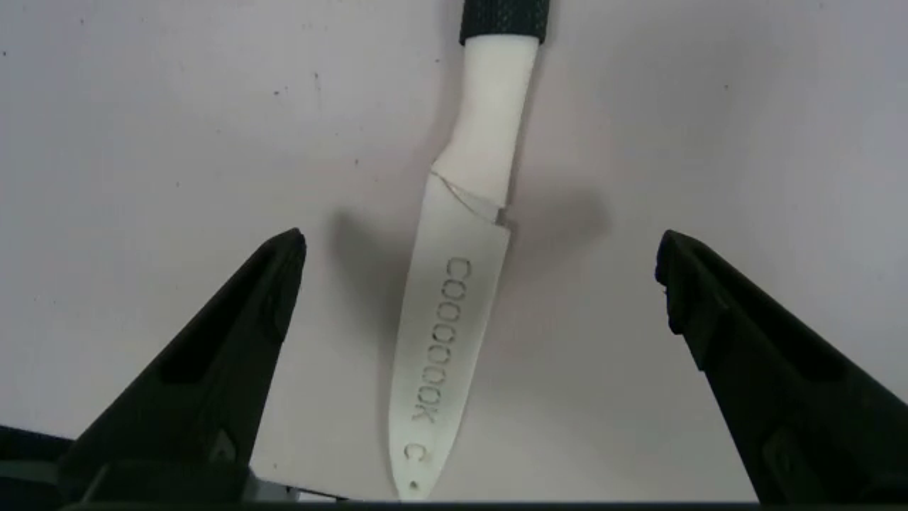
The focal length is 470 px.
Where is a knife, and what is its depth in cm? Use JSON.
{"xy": [461, 233], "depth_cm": 13.3}
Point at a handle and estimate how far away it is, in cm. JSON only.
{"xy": [502, 22], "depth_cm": 11.5}
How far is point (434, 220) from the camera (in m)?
0.13
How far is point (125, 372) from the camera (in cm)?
16.1
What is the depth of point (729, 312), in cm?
9.2
